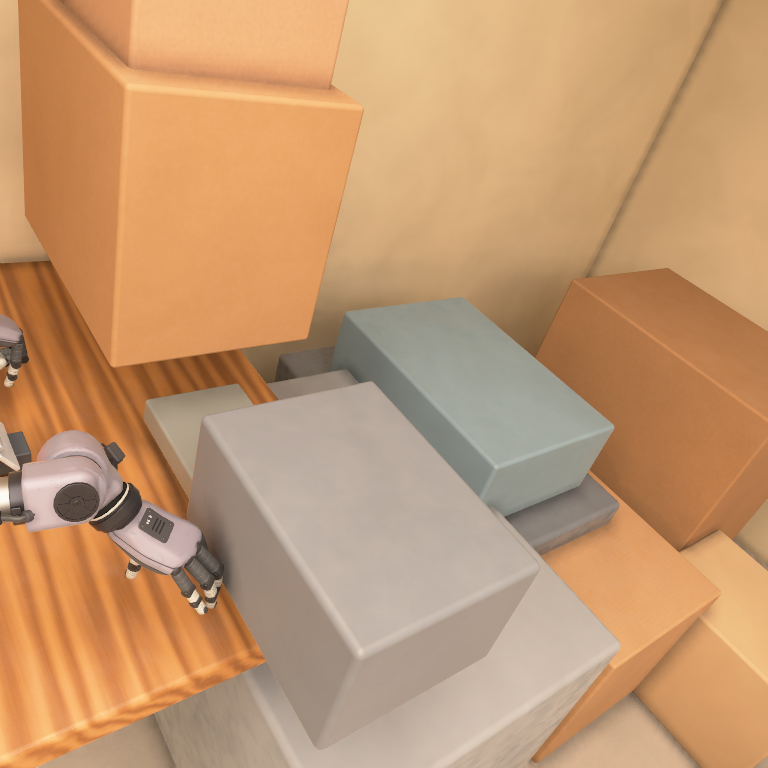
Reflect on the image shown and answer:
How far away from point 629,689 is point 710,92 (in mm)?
2063

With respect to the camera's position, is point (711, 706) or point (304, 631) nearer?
point (304, 631)

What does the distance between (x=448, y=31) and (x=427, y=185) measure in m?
0.448

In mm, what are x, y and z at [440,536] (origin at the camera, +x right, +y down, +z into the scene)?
(68, 182, 823)

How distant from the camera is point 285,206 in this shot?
1034 mm

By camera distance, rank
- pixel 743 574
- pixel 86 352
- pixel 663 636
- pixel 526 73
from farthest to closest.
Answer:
pixel 526 73 → pixel 743 574 → pixel 663 636 → pixel 86 352

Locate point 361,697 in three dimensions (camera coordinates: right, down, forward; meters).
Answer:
(-0.024, 0.337, 0.740)

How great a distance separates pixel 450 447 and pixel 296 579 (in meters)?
0.868

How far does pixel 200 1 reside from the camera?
2.779 feet

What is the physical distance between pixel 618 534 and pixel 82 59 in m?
1.624

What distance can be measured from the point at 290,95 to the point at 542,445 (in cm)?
96.2

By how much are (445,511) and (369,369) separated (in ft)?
3.085

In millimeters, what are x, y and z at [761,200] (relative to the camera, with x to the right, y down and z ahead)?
(1332, -648, 2432)

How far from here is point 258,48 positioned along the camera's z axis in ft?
3.034

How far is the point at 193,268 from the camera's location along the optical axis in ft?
3.309

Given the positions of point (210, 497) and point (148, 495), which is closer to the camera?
point (210, 497)

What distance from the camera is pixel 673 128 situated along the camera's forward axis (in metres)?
2.636

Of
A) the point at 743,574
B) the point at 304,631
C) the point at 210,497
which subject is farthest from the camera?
the point at 743,574

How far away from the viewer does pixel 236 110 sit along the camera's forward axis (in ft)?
2.940

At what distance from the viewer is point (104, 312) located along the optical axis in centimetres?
101.4

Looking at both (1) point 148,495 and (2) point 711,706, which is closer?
(1) point 148,495

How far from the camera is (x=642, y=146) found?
8.815ft

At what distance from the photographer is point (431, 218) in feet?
7.398
